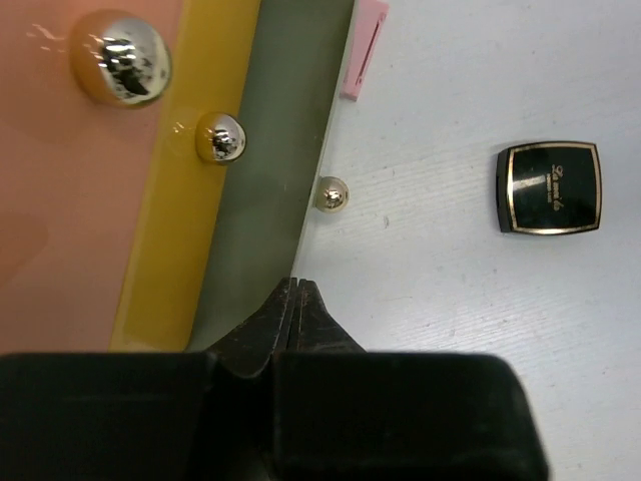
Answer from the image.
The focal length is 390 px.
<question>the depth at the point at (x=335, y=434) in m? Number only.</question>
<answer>0.030</answer>
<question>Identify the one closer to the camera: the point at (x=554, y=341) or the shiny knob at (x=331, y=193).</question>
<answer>shiny knob at (x=331, y=193)</answer>
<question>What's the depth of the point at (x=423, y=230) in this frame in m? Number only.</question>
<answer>0.299</answer>
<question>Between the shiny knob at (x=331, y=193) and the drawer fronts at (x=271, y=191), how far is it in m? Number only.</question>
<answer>0.037</answer>
